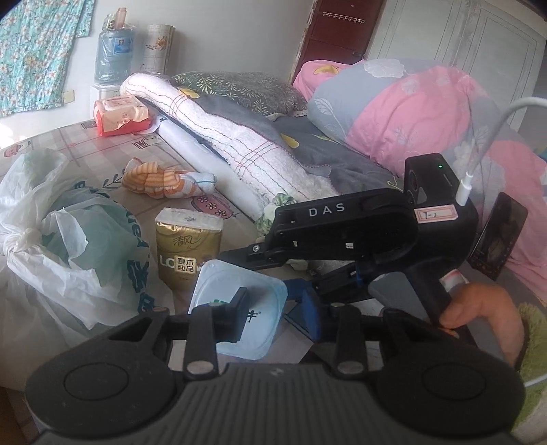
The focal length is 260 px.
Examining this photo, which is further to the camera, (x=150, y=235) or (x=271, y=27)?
(x=271, y=27)

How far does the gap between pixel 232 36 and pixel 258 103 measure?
6.215 ft

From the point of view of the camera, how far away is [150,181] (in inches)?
11.55

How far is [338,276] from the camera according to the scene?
0.21 meters

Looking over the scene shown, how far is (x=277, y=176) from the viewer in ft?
1.10

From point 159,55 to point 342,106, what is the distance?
1.59m

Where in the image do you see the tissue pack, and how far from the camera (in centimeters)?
(188,246), 19.0 centimeters

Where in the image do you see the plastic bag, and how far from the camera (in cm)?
(68, 246), 13.2 cm

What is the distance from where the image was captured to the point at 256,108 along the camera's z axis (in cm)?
54.6

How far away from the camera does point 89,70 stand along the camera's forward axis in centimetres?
110.8

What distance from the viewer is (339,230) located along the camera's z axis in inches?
5.72

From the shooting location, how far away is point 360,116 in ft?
1.63

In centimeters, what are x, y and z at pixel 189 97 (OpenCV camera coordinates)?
(-17.3, -27.2, 43.5)

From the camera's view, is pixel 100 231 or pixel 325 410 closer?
pixel 325 410

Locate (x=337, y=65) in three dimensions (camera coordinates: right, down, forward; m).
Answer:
(0.209, -0.573, 0.718)

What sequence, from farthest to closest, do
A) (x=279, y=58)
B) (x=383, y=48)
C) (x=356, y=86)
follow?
(x=279, y=58) > (x=383, y=48) > (x=356, y=86)

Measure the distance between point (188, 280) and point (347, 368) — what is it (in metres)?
0.17

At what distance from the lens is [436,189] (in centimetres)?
15.4

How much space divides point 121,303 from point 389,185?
0.48m
